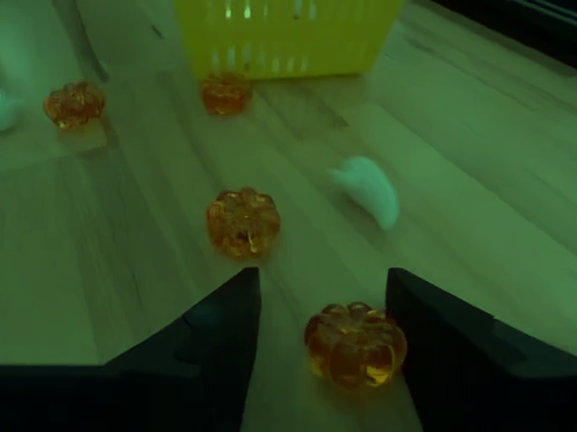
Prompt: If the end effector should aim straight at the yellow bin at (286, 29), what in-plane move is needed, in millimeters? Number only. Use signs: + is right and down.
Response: -10, -74

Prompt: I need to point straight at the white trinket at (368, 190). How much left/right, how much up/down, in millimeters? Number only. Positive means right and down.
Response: 17, -18

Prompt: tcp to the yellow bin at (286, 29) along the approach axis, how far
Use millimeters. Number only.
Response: 102

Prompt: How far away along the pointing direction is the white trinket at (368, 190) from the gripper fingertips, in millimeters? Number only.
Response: 30

